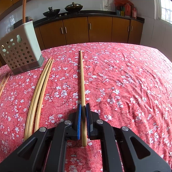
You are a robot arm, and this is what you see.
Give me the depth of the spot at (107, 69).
19.5 cm.
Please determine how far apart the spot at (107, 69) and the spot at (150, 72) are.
13.9 cm.
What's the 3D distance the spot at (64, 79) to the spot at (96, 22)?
130.7 cm.
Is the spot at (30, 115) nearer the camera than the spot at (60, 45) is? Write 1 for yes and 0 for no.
1
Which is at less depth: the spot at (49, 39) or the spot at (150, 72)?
The spot at (150, 72).
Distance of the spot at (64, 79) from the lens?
17.8 cm.
